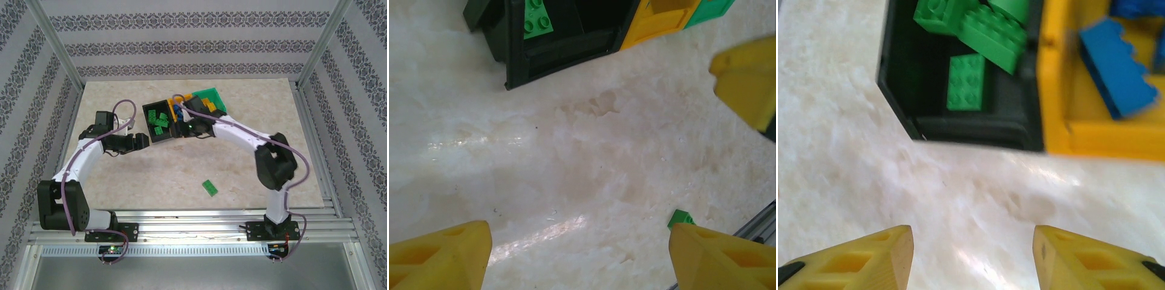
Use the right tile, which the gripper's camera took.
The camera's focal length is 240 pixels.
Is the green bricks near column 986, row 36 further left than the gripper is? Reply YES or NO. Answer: NO.
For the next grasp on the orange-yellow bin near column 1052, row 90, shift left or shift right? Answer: Right.
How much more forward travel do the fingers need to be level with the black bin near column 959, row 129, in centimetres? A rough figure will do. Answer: ~11 centimetres.
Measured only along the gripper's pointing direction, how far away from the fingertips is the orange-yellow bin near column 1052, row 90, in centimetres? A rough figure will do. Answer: ~6 centimetres.
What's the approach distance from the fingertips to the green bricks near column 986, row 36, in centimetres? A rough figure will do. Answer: ~14 centimetres.
